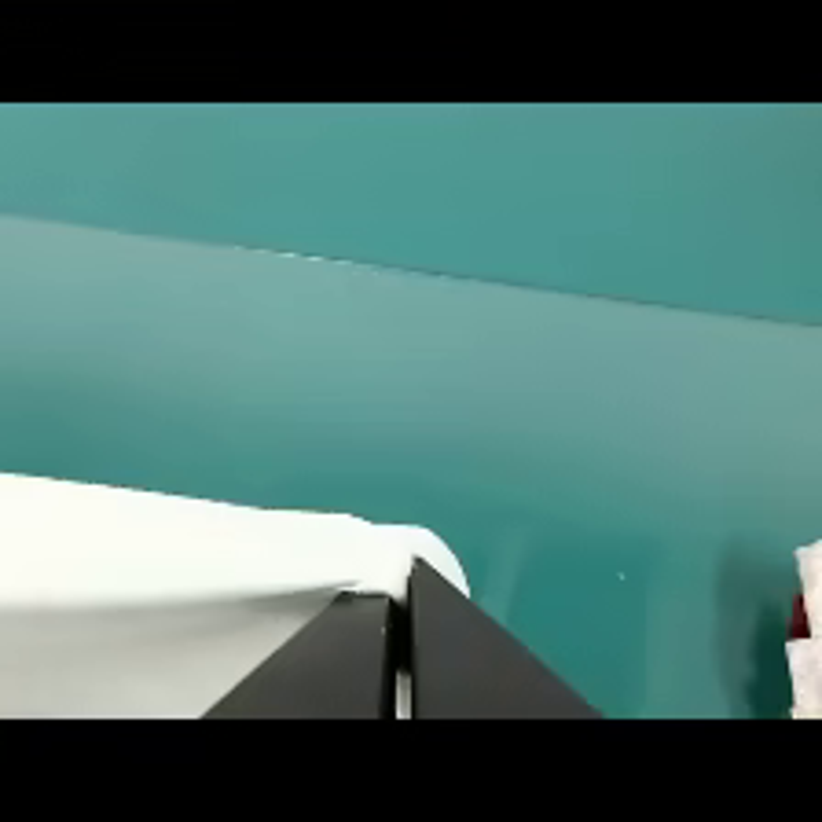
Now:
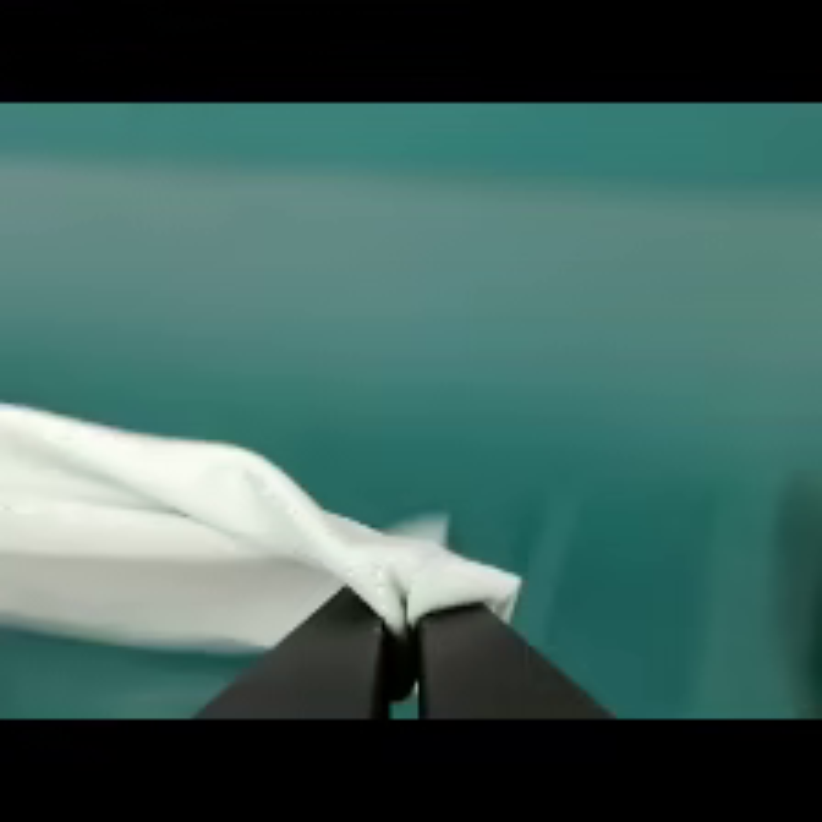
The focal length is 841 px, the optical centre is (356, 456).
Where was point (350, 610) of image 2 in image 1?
on the gripper
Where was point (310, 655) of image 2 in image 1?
on the gripper
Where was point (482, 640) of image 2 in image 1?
on the gripper
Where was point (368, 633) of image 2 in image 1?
on the gripper
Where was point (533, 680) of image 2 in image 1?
on the gripper
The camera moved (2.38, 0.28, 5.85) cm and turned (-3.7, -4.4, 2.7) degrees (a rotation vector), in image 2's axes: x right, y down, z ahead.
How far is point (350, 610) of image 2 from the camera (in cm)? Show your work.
Match in image 1: it moves with the camera, so can't triangulate
Estimated depth ≈ 13.9 cm
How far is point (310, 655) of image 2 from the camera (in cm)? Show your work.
Match in image 1: it moves with the camera, so can't triangulate
Estimated depth ≈ 12.1 cm
